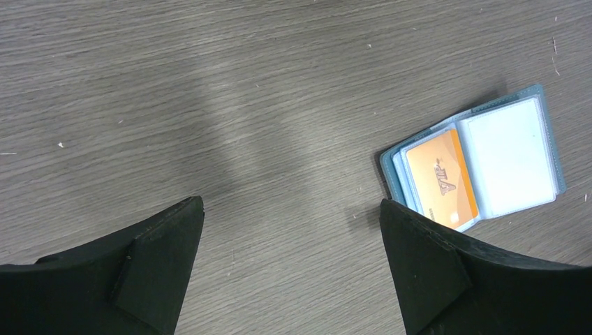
true width of the little blue card holder at pixel (473, 171) (cm): 9.9
real length of the little blue card holder at pixel (473, 171) (cm): 14.4
